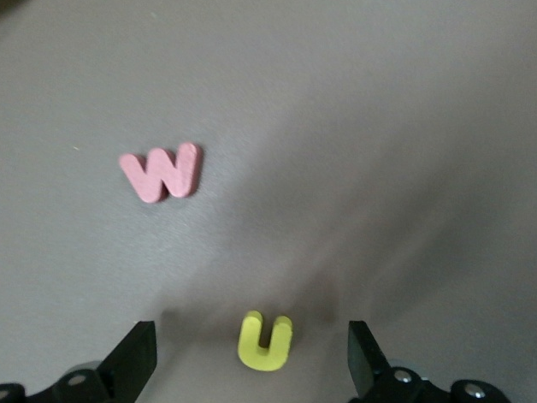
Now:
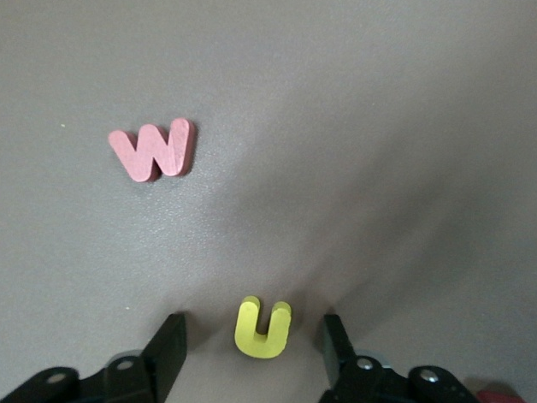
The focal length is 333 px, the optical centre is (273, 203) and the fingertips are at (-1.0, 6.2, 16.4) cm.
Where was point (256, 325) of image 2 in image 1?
[258, 339]
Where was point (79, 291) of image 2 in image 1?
[89, 305]
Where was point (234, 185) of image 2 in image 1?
[238, 205]
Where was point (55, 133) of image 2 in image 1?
[68, 156]
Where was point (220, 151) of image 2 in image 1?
[224, 173]
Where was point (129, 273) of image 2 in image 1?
[137, 288]
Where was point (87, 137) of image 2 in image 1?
[99, 159]
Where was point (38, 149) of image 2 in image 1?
[53, 170]
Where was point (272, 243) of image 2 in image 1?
[273, 258]
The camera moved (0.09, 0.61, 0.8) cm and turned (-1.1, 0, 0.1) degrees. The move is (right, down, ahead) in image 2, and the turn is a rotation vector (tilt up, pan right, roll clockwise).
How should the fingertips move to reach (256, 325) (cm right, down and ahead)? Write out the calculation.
Match in image 1: (258, 339)
Lens distortion: small
With the camera's turn undone = (258, 339) rotated by (1.1, 0, -0.1) degrees = (258, 332)
Shift in y = 332 − 325 = 7 px, too small to triangulate
Depth by eye ≈ 14.9 cm
Right of the camera = (x − centre x) × depth / focal length = (256 − 273) × 14.9 / 333 = -0.8 cm
Down from the camera = (y − centre y) × depth / focal length = (325 − 203) × 14.9 / 333 = 5.5 cm
From the fingertips = (right, down, depth) − fingertips = (-0.8, 5.5, 14.9) − (-1.0, 6.2, 16.4) = (0.2, -0.7, -1.5) cm
Would the fingertips close on that exact spot? yes
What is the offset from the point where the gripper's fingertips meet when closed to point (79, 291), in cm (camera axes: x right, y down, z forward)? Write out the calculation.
Match in image 1: (89, 305)
Lens distortion: small
With the camera's turn undone = (89, 305) rotated by (1.1, 0, -0.1) degrees = (90, 298)
Shift in x = 90 − 79 = 11 px
Pixels from centre = 90 − 273 = -183 px
Depth = (focal length × move right − pixels from centre × move ahead) / shift = (333 × 0.09 − (-183) × 0.8) / 11 = (29.97 − (-146.4)) / 11 = 176.37 / 11 = 16.0 cm
Right of the camera ≈ -9.5 cm
Down from the camera ≈ 4.3 cm
From the fingertips = (right, down, depth) − fingertips = (-9.5, 4.3, 16.0) − (-1.0, 6.2, 16.4) = (-8.5, -1.9, -0.4) cm
Would the fingertips close on that exact spot? no
